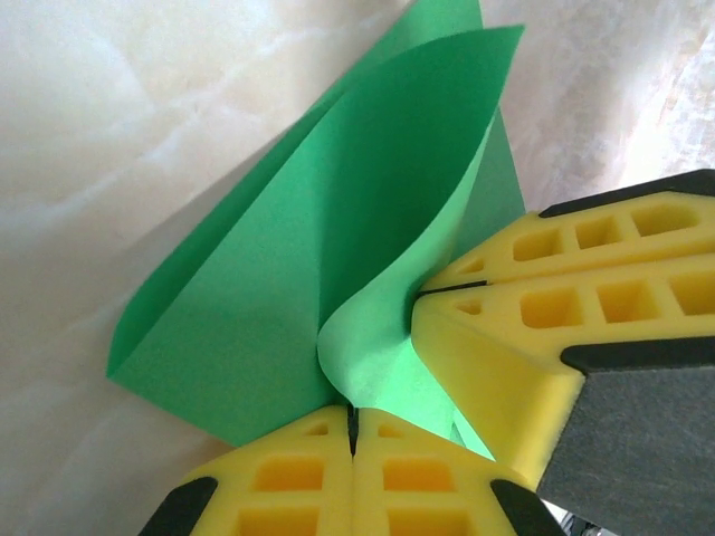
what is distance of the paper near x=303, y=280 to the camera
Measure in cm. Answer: 7.6 centimeters
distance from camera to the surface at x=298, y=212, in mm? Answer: 72 millimeters
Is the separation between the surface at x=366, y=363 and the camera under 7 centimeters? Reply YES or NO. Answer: NO
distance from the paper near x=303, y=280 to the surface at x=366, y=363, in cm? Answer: 2.8 centimeters
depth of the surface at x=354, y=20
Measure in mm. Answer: 70 millimeters
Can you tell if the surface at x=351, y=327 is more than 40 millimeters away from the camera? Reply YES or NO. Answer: YES
